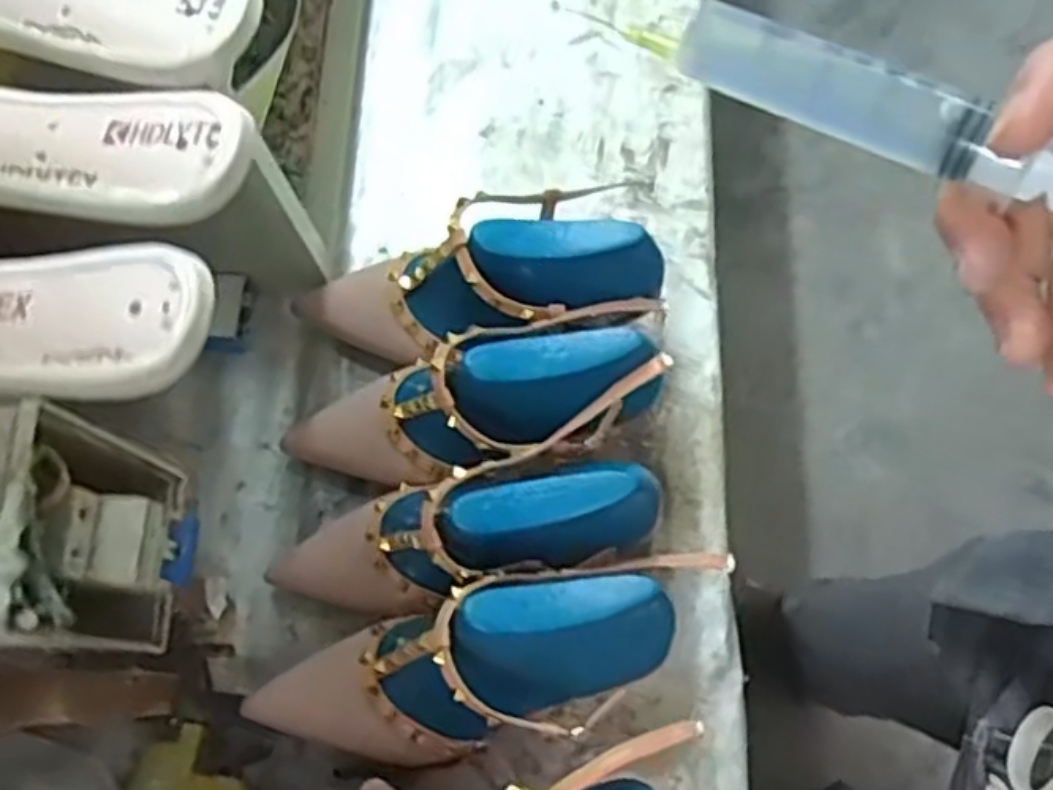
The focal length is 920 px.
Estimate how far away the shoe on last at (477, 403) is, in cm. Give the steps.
Endpoints: (284, 441), (673, 359)
Physical size ≈ 25.3 cm
Size in the image = sqrt((673 - 284)^2 + (441 - 359)^2) = 398 px
Depth = focal length * physical size / size in the image = 920 * 25.3 / 398 = 58.5 cm
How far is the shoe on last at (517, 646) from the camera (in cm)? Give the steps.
Endpoints: (241, 713), (675, 623)
Physical size ≈ 25.2 cm
Size in the image = sqrt((675 - 241)^2 + (713 - 623)^2) = 443 px
Depth = focal length * physical size / size in the image = 920 * 25.2 / 443 = 52.3 cm
